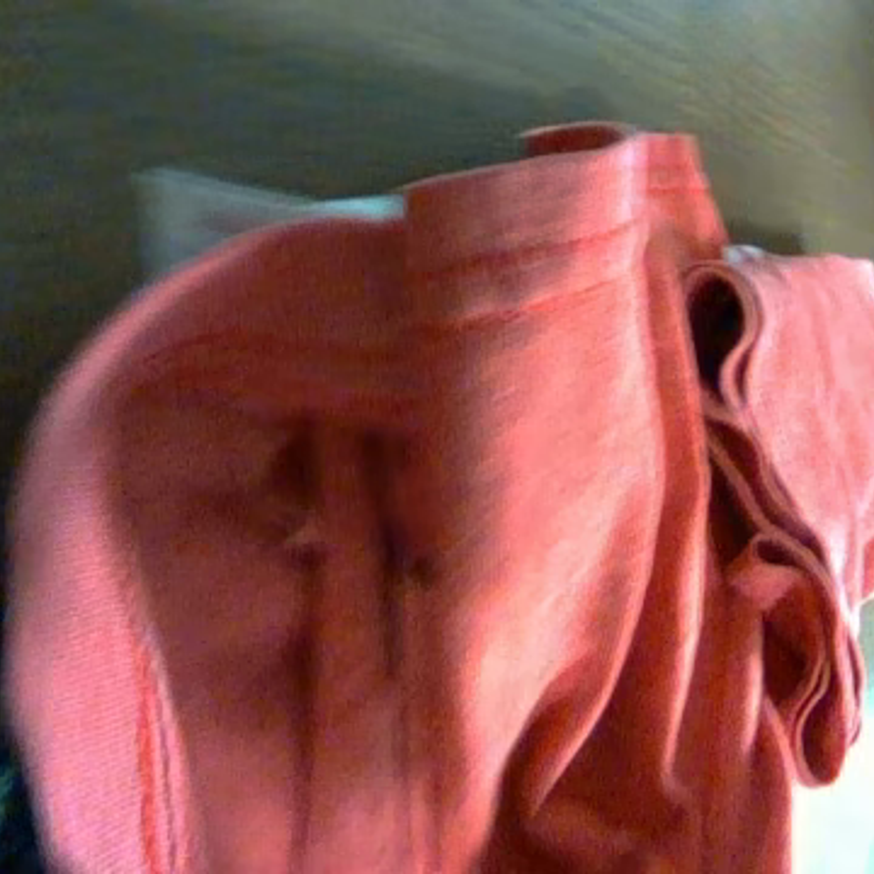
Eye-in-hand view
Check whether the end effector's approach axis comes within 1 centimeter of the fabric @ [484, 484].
No
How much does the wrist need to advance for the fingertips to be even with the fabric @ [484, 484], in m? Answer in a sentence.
The forward distance from the fingertips along the tool axis to the fabric @ [484, 484] is 0.010 meters.
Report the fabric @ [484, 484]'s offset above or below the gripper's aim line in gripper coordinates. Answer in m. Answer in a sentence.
The TCP, moving up or down in the tool frame to center on the fabric @ [484, 484], needs to go 0.027 meters up.
